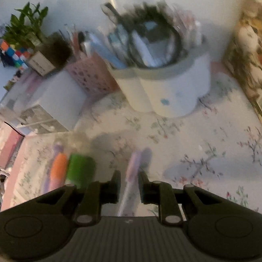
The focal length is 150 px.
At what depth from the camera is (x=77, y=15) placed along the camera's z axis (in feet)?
0.711

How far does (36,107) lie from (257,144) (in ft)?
1.161

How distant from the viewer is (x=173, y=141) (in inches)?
7.73

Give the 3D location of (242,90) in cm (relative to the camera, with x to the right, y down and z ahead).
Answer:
(17.5, -6.8, 18.4)

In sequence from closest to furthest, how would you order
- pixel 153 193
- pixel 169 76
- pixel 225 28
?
pixel 153 193, pixel 169 76, pixel 225 28

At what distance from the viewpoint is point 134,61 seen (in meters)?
0.163

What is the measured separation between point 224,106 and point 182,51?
10.7cm

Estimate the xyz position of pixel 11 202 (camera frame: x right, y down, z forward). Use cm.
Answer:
(-31.1, 17.8, 26.1)

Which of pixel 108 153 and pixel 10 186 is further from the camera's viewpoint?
pixel 10 186

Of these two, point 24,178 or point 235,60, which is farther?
point 24,178

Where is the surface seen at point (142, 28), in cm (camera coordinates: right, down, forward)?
(1.3, -11.4, 13.7)

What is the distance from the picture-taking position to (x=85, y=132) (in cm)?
27.5

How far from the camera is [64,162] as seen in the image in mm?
194

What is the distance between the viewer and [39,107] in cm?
23.1

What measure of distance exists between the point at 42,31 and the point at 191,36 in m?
0.280

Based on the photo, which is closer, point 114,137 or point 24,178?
point 114,137

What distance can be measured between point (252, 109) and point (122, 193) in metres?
0.217

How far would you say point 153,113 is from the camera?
237mm

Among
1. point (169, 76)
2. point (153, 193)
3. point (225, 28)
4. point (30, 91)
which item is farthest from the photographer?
point (30, 91)

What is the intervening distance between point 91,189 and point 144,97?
0.158 m

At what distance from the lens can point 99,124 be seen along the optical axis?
0.889 feet

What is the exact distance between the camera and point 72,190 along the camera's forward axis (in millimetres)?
76

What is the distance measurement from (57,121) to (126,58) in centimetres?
18.4
